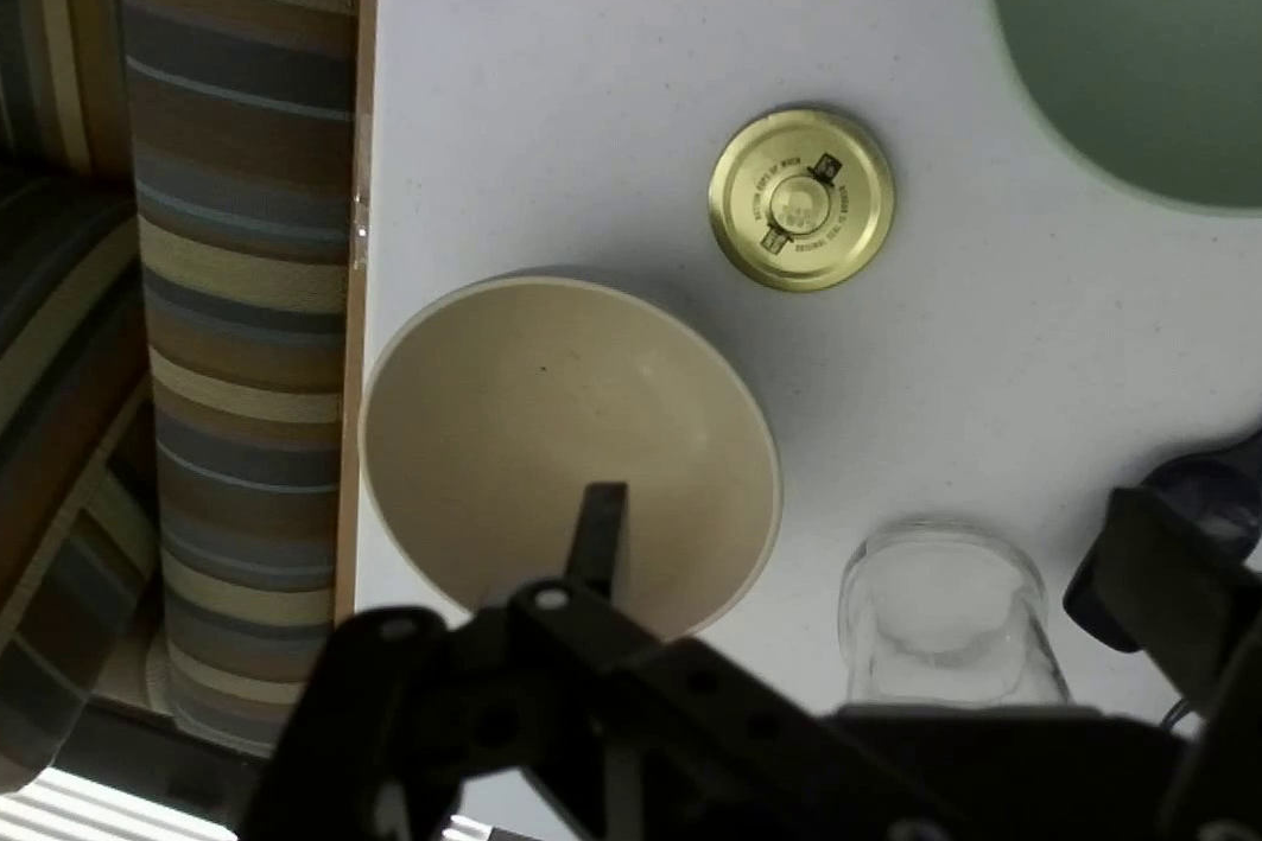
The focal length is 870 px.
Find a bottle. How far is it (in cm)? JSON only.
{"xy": [944, 616], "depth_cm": 36.2}
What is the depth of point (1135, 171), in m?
0.24
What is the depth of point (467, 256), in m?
0.35
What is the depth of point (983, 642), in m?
0.35
